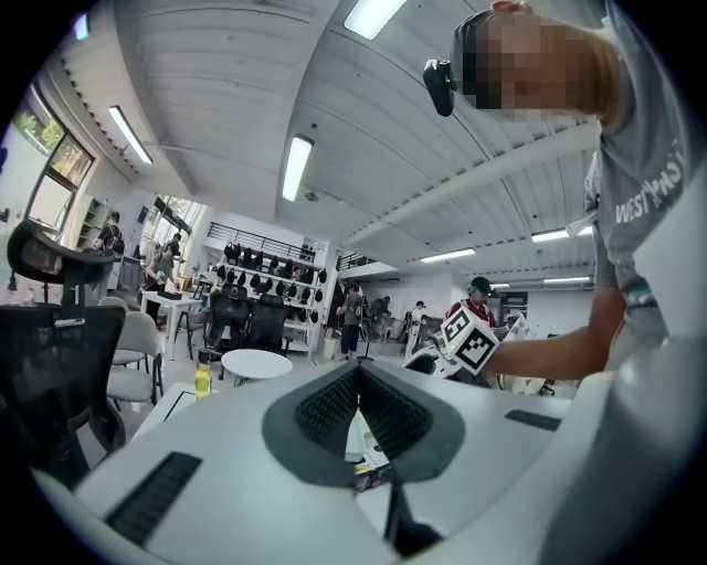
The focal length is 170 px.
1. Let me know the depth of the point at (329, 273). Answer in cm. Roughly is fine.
379 centimeters.
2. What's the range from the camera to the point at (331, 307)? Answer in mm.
5694 millimeters.
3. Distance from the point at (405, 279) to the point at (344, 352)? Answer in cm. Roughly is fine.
312 centimeters.
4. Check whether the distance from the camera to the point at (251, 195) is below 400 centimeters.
Yes.
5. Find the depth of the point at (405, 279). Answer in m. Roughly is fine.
5.31 meters.
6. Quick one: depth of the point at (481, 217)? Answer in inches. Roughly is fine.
89 inches.
